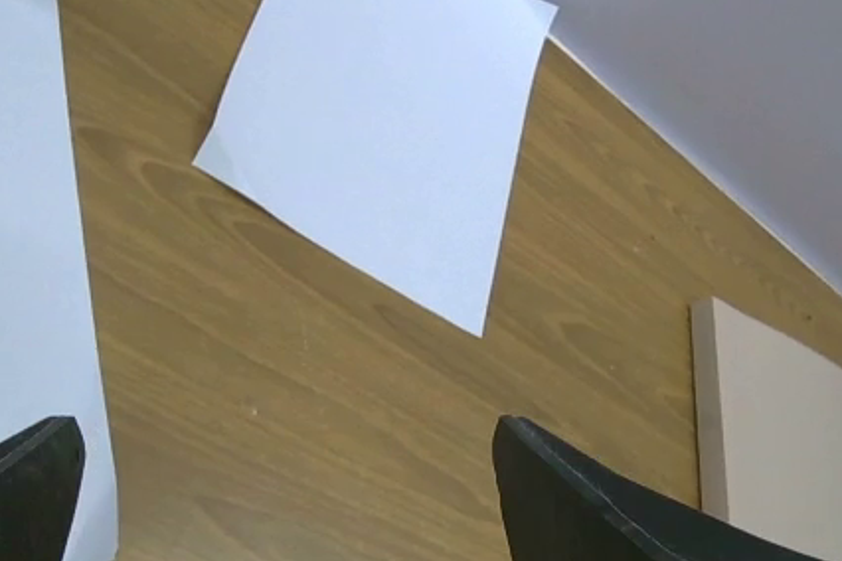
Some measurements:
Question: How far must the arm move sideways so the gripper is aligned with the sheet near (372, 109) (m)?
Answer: Looks like 0.042 m to the right.

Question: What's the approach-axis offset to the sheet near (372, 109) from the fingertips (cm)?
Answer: 35.2 cm along the approach axis.

